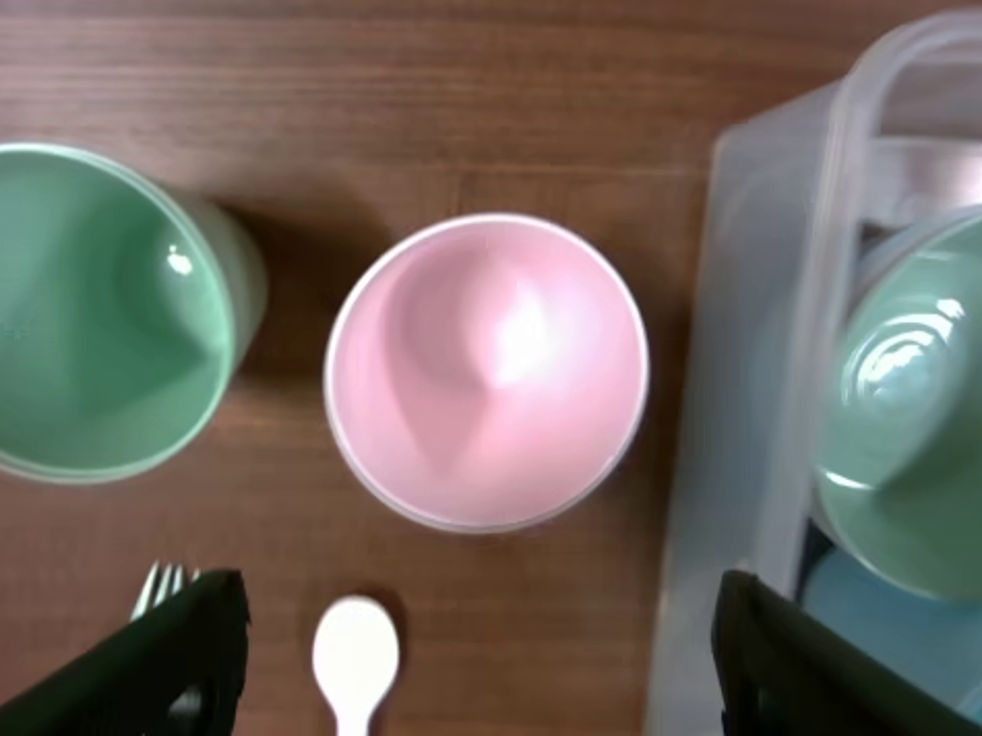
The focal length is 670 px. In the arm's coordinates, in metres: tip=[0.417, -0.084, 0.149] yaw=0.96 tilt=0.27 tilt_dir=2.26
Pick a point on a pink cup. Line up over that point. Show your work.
Pink cup: pixel (486, 377)
Spot straight below the gripper: (453, 378)
Error right in the picture ≈ 0.012 m
Error up in the picture ≈ 0.000 m
Picture right, in the arm's axes = (cos(yaw), sin(yaw)) = (cos(0.96), sin(0.96)) = (0.574, 0.819)
Picture up, in the arm's axes = (-sin(yaw), cos(yaw)) = (-0.819, 0.574)
Move = error right × picture right + error up × picture up = 0.012 × (0.574, 0.819) + 0.000 × (-0.819, 0.574) = (0.007, 0.010) m
Goal = tip + move = (0.417, -0.084) + (0.007, 0.010) = (0.424, -0.074) m
Length of the move = √(0.007² + 0.010²) = 0.012 m
Lined up before moving (within 0.02 m)? 0.012 < 0.02, so yes
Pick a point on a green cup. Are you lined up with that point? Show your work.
Green cup: pixel (63, 284)
Spot straight below the gripper: (453, 378)
Error right in the picture ≈ -0.118 m
Error up in the picture ≈ 0.034 m
Picture right, in the arm's axes = (cos(yaw), sin(yaw)) = (cos(0.96), sin(0.96)) = (0.574, 0.819)
Picture up, in the arm's axes = (-sin(yaw), cos(yaw)) = (-0.819, 0.574)
Move = error right × picture right + error up × picture up = -0.118 × (0.574, 0.819) + 0.034 × (-0.819, 0.574) = (-0.096, -0.077) m
Goal = tip + move = (0.417, -0.084) + (-0.096, -0.077) = (0.321, -0.161) m
Length of the move = √((-0.096)² + (-0.077)²) = 0.123 m
Lined up (within 0.02 m)? 0.123 ≥ 0.02, so no
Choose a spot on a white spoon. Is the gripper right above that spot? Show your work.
White spoon: pixel (356, 656)
Spot straight below the gripper: (453, 378)
Error right in the picture ≈ -0.038 m
Error up in the picture ≈ -0.112 m
Picture right, in the arm's axes = (cos(yaw), sin(yaw)) = (cos(0.96), sin(0.96)) = (0.574, 0.819)
Picture up, in the arm's axes = (-sin(yaw), cos(yaw)) = (-0.819, 0.574)
Move = error right × picture right + error up × picture up = -0.038 × (0.574, 0.819) + (-0.112) × (-0.819, 0.574) = (0.070, -0.095) m
Goal = tip + move = (0.417, -0.084) + (0.070, -0.095) = (0.487, -0.179) m
Length of the move = √(0.070² + (-0.095)²) = 0.118 m
Lined up (within 0.02 m)? 0.118 ≥ 0.02, so no
